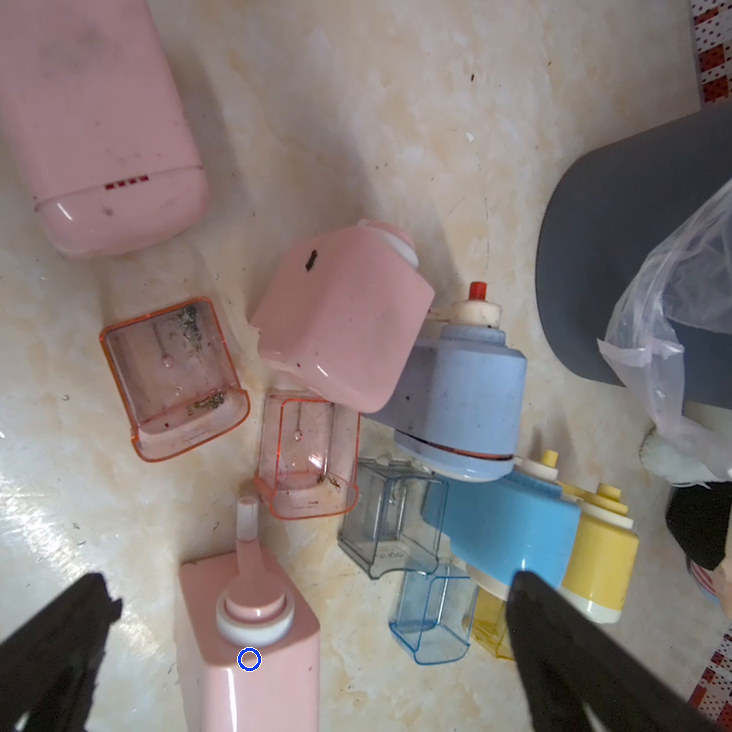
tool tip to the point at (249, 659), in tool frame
23 mm to the left, 90 mm down and 37 mm forward to get there.

